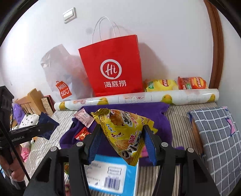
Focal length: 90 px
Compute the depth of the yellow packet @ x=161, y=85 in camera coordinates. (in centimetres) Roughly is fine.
Maybe 38 centimetres.

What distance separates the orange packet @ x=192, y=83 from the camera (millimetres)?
Estimated at 354 millimetres.

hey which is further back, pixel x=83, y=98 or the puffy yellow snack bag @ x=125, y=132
Pixel x=83, y=98 is the more distant one.

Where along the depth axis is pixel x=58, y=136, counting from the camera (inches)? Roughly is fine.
Approximately 12 inches.

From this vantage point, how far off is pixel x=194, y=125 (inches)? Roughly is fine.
About 9 inches from the camera.

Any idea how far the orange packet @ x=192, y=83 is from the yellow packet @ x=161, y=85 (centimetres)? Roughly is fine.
Close to 17 centimetres.

